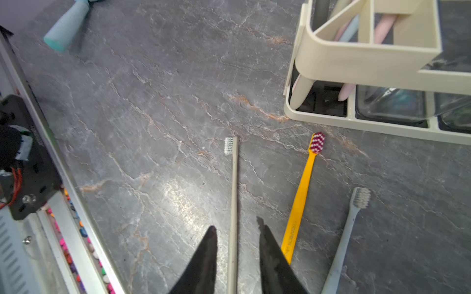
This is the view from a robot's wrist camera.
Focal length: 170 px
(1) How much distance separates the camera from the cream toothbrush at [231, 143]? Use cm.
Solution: 21.3
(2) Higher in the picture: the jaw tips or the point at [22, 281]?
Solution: the jaw tips
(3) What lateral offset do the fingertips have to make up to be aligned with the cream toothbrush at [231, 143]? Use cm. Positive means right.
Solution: -0.8
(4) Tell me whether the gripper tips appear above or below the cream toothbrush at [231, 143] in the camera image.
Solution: below
